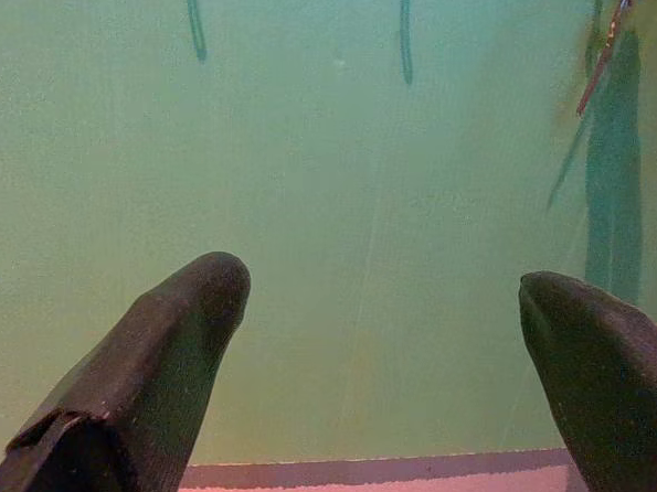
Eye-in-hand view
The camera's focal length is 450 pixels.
### What distance is the spot at pixel (210,57) from the camera at? Reply in plain English.
Roughly 0.204 meters from the viewpoint.

### Is the spot at pixel (648,71) nearer to the camera than the spot at pixel (571,330), or the other way round? Reply in plain English.
The closer one is the spot at pixel (571,330).

### depth of the spot at pixel (610,311)
Reply in plain English.
The depth is 0.074 meters.

### I'd like to know the distance between the spot at pixel (571,330) and the spot at pixel (210,57). Reply in plain English.
It's about 0.187 meters.

### Next: the spot at pixel (551,275) or the spot at pixel (140,382), which is closer to the camera? Reply in plain English.
The closer one is the spot at pixel (140,382).

### Is the spot at pixel (618,220) more than 0.2 meters from where the picture was taken?
Yep.

